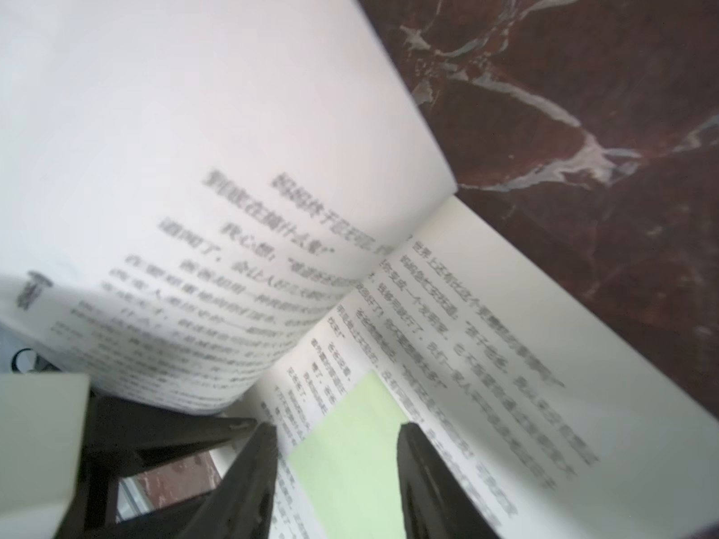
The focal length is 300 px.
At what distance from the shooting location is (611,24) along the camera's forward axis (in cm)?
11.3

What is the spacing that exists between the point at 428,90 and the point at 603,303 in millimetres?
107

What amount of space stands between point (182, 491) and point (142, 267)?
0.244 m

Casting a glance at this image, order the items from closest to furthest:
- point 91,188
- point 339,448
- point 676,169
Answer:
point 91,188 < point 676,169 < point 339,448

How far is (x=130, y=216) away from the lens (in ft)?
0.197

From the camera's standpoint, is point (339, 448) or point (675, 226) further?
point (339, 448)

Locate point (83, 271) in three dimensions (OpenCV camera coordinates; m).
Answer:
(-0.068, 0.001, 0.069)

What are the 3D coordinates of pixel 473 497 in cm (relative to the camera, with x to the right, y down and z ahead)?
(4.3, 8.1, 12.0)

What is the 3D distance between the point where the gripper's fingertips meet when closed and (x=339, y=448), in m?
0.059

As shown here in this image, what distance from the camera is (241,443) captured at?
0.188m

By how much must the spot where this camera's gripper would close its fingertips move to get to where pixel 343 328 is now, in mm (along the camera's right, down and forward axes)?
(-1, -23, 51)

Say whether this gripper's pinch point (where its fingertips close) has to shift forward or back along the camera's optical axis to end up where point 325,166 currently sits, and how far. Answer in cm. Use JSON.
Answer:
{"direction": "back", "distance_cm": 3.2}

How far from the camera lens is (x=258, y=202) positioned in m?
0.063

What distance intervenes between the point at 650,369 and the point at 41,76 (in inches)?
6.84

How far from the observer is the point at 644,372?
110mm

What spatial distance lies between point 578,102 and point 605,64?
0.013m

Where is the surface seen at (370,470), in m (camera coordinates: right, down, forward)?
(0.004, 0.085, 0.139)

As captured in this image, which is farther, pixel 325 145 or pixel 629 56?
pixel 629 56

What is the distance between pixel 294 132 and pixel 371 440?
0.128m

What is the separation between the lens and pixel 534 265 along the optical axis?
124 millimetres

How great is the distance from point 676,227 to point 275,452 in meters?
0.145

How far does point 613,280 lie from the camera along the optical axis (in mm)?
114

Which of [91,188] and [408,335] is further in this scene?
[408,335]

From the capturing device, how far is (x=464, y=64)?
13.5 cm

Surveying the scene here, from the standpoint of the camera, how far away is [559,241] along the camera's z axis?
0.121 metres

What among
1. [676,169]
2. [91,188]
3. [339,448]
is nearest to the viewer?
[91,188]

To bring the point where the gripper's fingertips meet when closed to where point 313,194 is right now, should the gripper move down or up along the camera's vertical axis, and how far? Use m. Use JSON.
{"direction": "up", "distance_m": 0.065}
